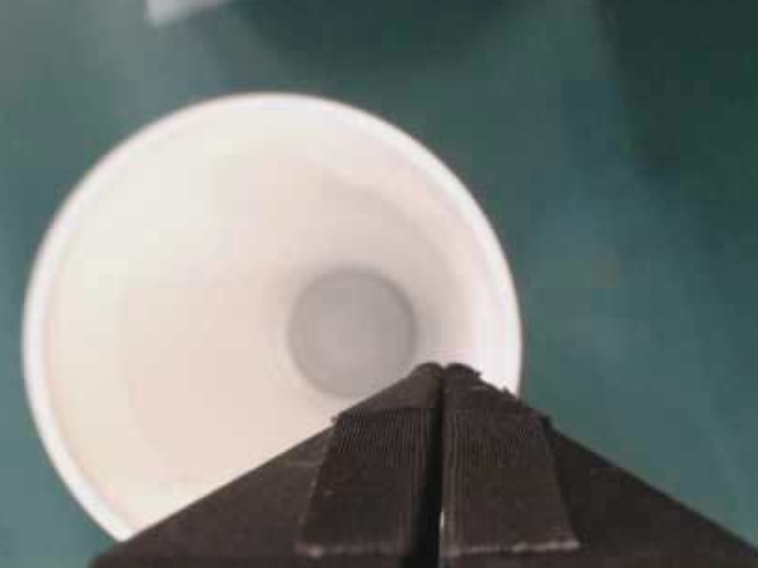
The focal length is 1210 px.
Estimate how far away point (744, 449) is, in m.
0.27
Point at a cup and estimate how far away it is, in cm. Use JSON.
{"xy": [270, 300], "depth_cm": 26.0}
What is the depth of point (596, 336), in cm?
26.6
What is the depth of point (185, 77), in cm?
27.0
